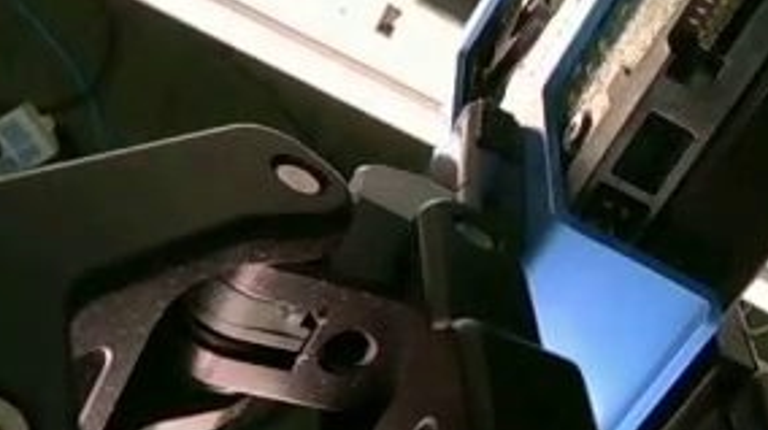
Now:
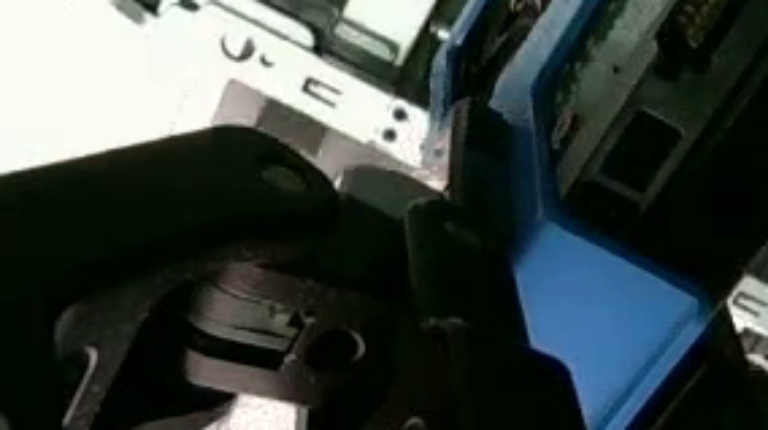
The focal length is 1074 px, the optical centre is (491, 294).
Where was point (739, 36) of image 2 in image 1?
moved
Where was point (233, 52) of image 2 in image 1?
out of view
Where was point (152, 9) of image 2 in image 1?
out of view
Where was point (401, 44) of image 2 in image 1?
out of view
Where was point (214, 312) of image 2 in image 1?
moved
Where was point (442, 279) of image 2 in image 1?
on the gripper
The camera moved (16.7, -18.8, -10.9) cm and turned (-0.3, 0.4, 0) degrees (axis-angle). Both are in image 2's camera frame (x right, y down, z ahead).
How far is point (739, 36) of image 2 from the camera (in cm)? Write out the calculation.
In image 1: it moved, so can't triangulate
Estimated depth ≈ 12.1 cm
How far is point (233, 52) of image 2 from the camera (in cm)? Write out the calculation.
In image 1: out of view, so can't triangulate
Estimated depth ≈ 30.3 cm
